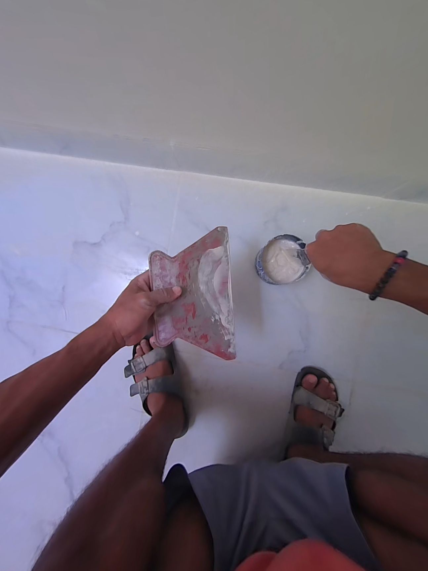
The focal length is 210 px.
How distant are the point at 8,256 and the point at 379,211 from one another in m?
0.935

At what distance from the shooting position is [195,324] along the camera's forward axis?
0.331 meters

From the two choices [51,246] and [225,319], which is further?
[51,246]

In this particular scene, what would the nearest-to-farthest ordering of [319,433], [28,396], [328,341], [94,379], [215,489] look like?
[28,396]
[215,489]
[319,433]
[328,341]
[94,379]

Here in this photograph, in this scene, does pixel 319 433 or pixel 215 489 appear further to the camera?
pixel 319 433

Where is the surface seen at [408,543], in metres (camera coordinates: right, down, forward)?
(0.186, 0.246, 0.196)

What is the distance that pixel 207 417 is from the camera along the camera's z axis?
1.667 ft

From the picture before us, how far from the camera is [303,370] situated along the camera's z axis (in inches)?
19.23

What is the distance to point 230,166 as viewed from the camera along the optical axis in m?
0.500

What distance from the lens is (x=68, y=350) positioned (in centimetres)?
23.6

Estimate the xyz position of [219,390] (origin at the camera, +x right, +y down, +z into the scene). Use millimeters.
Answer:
(14, 264, 514)

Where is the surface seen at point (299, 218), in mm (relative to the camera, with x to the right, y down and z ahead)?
(211, -165, 504)

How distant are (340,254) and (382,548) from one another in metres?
0.316

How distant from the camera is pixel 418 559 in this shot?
0.605 feet

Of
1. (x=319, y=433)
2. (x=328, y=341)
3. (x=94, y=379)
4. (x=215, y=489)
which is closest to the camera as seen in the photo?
(x=215, y=489)

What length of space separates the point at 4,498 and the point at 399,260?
37.04 inches

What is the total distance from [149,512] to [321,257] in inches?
14.90

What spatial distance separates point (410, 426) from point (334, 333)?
0.266 metres

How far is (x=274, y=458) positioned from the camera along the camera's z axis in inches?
18.65

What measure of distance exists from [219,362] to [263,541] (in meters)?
0.286

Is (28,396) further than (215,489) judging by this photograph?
No

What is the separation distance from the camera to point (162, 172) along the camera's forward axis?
519 millimetres

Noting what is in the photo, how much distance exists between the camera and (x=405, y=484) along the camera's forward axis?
0.738 feet
